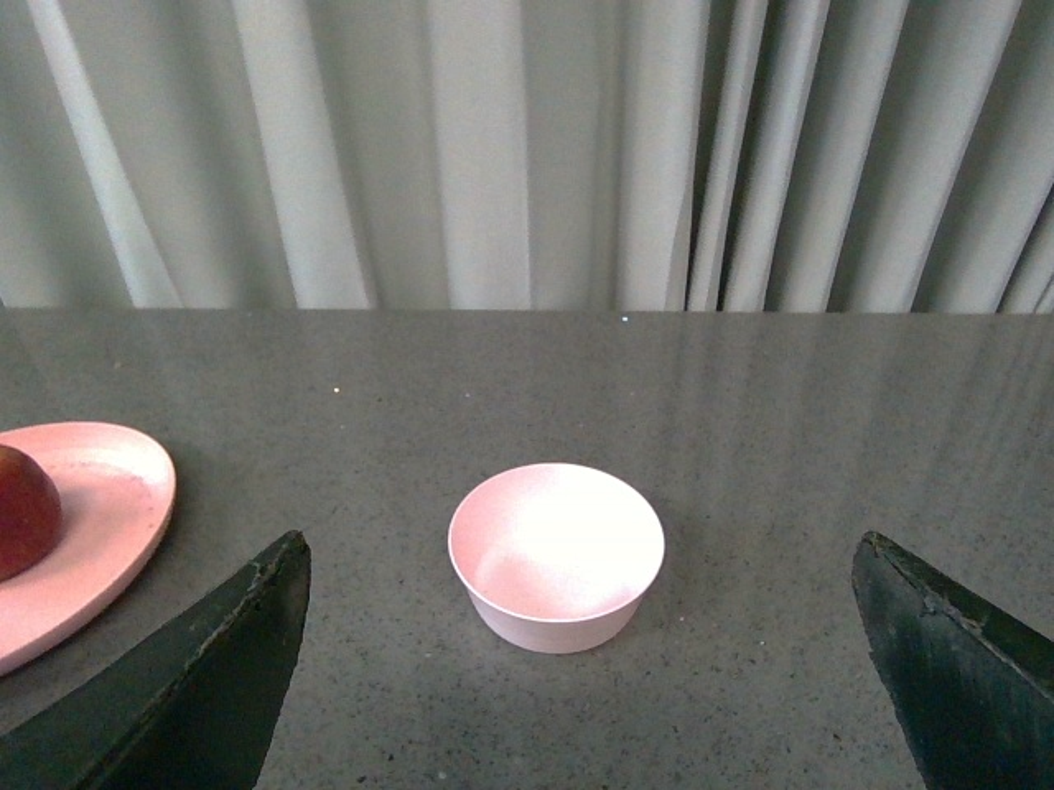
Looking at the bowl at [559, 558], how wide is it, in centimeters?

12.1 centimeters

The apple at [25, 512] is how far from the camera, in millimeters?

Its depth is about 386 millimeters.

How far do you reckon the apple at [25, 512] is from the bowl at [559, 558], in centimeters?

Somewhere around 32.1 centimeters.

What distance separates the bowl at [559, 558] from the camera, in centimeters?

Looks like 41.4 centimeters.

